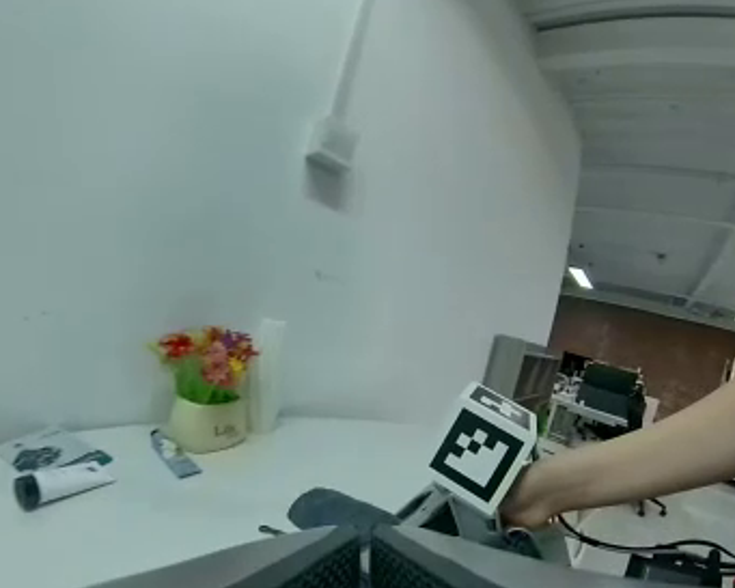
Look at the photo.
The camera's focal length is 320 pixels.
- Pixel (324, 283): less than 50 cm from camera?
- no
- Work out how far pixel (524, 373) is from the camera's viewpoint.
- Pixel (524, 373) sits about 138.0 cm away.
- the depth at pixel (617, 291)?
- 473.1 cm from the camera.
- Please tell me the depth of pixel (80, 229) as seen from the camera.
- Roughly 39.7 cm.
